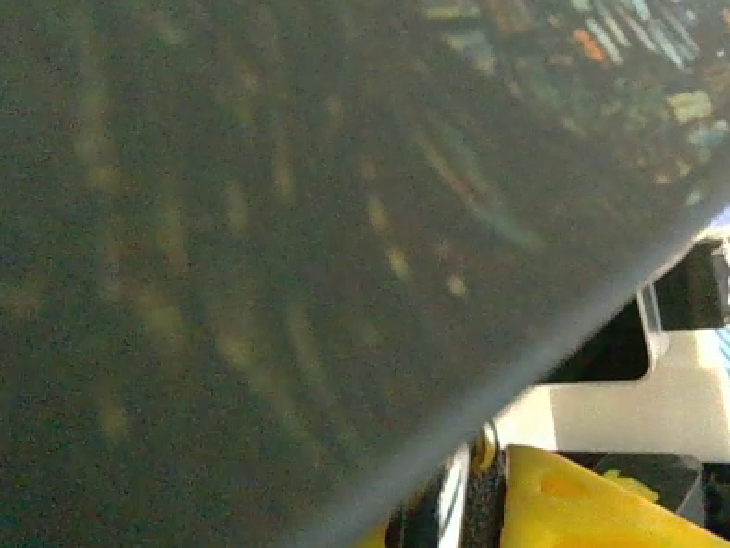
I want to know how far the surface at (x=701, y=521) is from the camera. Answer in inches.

About 6.1 inches

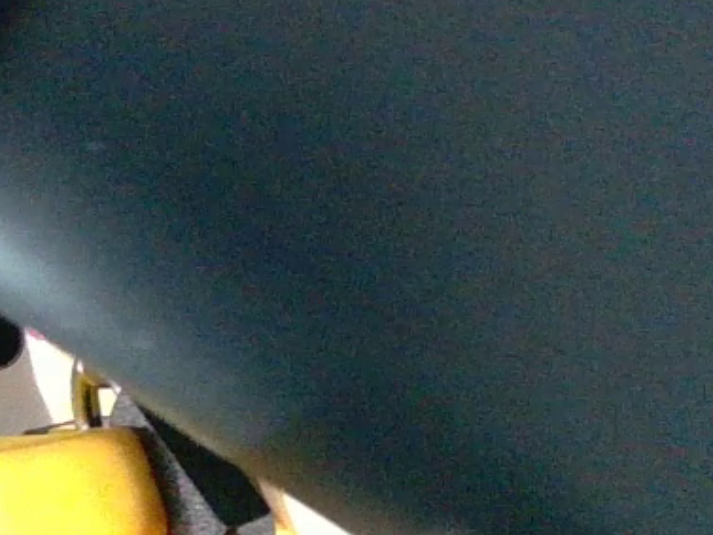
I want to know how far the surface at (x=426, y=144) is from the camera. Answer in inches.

About 1.8 inches

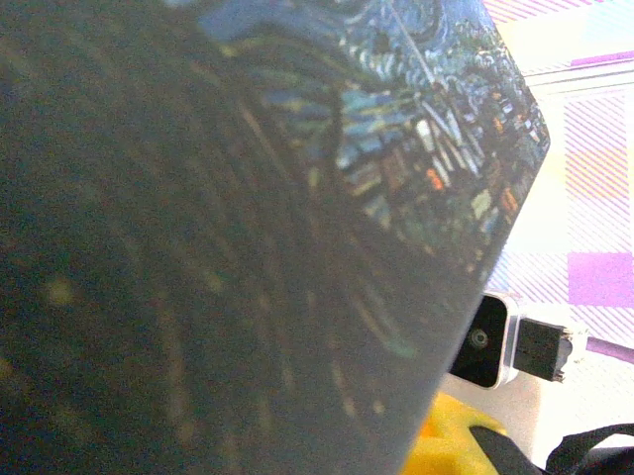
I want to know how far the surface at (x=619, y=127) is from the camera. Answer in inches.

About 25.2 inches

